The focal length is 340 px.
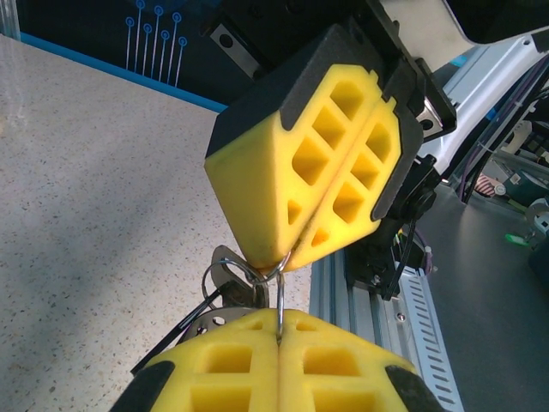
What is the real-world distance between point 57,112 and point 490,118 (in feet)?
2.561

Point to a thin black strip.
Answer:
(171, 339)

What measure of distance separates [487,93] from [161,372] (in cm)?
42.0

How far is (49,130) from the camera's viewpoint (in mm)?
460

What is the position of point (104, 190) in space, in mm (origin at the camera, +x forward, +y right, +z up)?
(404, -207, 18)

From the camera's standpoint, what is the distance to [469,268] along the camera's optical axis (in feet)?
1.715

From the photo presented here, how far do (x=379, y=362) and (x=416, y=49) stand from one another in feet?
0.383

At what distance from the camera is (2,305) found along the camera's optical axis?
26.8cm

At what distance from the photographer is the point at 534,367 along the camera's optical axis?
0.400 meters

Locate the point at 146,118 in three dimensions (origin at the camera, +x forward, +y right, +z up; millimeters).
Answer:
(565, -218, 147)

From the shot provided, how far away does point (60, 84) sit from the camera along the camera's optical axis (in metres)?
0.565

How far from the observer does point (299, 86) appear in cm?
8.7

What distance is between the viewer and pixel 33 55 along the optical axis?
2.026ft

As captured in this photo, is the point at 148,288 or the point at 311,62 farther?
the point at 148,288

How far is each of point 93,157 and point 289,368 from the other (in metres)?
0.465

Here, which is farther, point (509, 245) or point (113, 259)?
point (509, 245)

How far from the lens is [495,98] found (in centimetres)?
36.5

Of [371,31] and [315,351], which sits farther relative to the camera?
[371,31]
